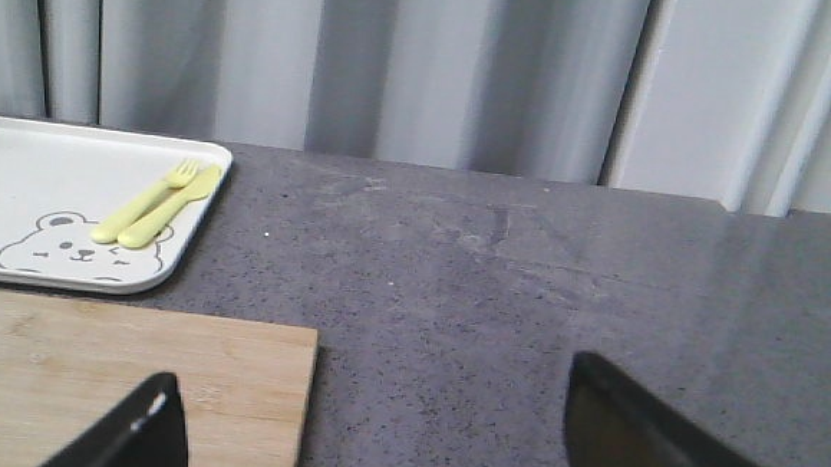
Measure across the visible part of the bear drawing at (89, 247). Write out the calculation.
True size ≈ 10.3 cm
Edge pixels: (23, 238), (160, 257)
Apparent size = √((160 − 23)² + (257 − 238)²) = 138 px
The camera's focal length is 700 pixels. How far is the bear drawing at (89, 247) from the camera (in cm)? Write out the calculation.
Distance = focal length × true size / apparent size = 700 × 10.3 / 138 = 52.2 cm
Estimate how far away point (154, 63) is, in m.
0.751
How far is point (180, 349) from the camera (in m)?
0.417
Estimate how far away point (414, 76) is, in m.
0.739
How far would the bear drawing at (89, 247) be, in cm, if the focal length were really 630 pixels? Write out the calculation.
Distance = focal length × true size / apparent size = 630 × 10.3 / 138 = 47.0 cm
